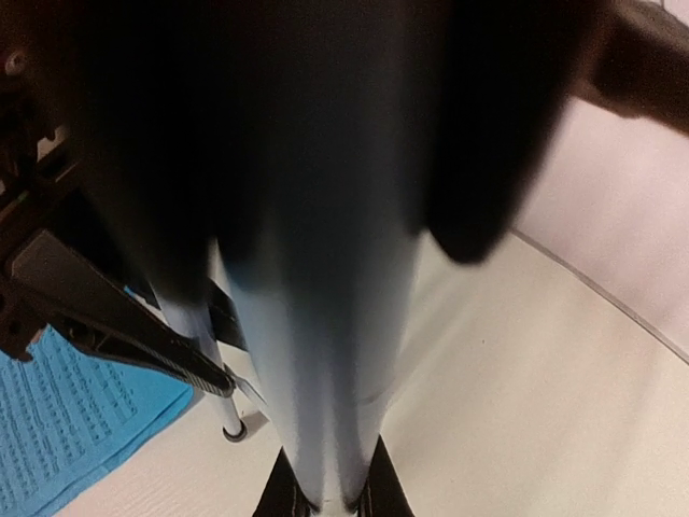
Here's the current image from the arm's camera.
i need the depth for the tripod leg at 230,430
11 inches
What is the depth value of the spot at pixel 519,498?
10 inches
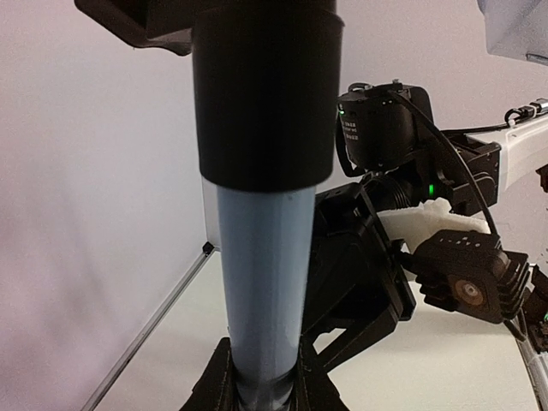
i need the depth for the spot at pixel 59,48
10 inches
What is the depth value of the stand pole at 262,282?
2 inches
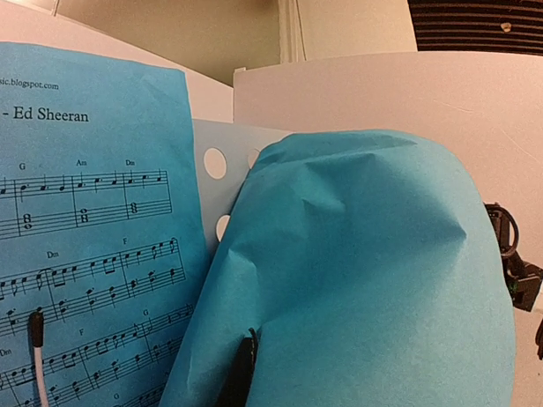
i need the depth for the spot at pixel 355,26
43 inches
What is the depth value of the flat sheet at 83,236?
4 inches
